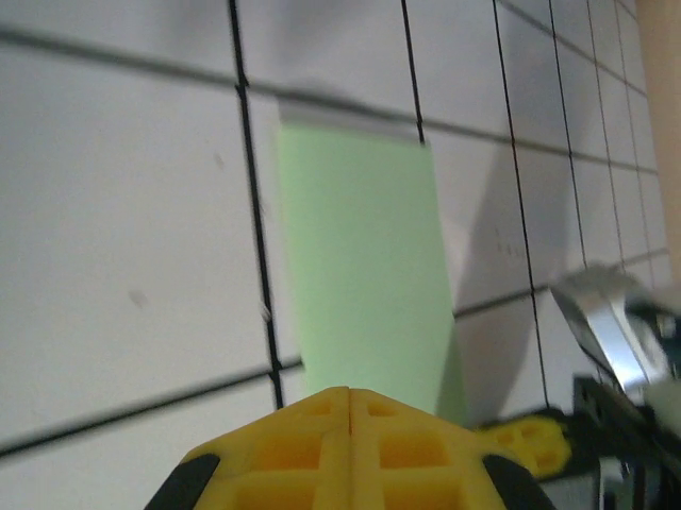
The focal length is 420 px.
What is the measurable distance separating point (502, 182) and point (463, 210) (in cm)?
5.2

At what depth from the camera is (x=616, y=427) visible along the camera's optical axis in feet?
0.559

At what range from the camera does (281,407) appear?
14.5 centimetres

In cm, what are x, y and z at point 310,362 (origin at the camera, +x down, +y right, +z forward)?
(3.9, -1.0, 15.4)

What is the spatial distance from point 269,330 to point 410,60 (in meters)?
0.155

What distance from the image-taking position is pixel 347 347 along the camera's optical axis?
0.548ft

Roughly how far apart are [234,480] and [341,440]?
0.060 feet

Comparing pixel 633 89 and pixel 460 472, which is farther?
pixel 633 89

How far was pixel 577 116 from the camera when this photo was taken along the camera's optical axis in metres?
0.363

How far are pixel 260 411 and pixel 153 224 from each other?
2.73 inches

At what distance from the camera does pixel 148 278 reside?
0.395ft

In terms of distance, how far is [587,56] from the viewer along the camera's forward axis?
398mm

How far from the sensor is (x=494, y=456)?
6.4 cm

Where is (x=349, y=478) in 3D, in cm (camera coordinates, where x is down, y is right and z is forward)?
(3.2, 0.2, 6.0)

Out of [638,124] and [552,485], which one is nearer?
[552,485]

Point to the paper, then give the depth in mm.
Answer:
(362, 266), 177 mm

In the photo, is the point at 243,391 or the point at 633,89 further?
the point at 633,89

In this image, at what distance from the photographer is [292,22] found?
0.538ft
